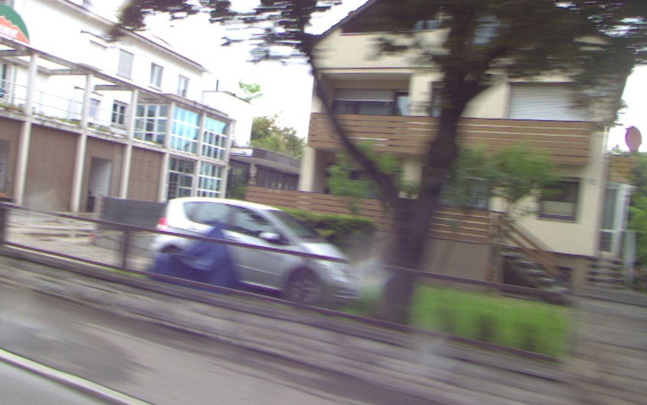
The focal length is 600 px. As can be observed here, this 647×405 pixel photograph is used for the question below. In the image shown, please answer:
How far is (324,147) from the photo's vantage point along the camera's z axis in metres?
20.6

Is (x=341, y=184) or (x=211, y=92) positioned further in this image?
(x=211, y=92)

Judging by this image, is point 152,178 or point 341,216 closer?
point 341,216

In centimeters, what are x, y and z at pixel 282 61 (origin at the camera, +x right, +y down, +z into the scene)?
(-42, -133, 592)

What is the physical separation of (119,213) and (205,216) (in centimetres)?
410

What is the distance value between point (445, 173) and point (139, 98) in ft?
95.6

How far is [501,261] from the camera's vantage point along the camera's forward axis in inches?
636

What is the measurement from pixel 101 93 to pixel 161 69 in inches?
229

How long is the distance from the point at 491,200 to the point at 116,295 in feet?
38.8

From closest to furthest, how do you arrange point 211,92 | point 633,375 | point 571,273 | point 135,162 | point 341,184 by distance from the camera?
point 633,375
point 341,184
point 571,273
point 135,162
point 211,92

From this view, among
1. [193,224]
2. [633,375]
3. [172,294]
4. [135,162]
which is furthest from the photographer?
[135,162]

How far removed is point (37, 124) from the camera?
23652 mm

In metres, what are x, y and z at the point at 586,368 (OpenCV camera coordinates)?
(1.98, 1.23, 5.01)

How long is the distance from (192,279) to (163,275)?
0.49m

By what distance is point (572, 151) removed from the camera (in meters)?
18.1

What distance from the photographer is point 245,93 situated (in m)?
43.0

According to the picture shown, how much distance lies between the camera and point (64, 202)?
84.7 feet

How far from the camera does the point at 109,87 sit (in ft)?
98.5

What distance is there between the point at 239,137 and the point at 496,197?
2805cm

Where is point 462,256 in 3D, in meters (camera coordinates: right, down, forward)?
(3.89, 1.51, 18.17)

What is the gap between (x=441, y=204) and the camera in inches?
309

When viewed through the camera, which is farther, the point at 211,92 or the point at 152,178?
the point at 211,92

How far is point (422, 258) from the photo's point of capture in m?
7.94
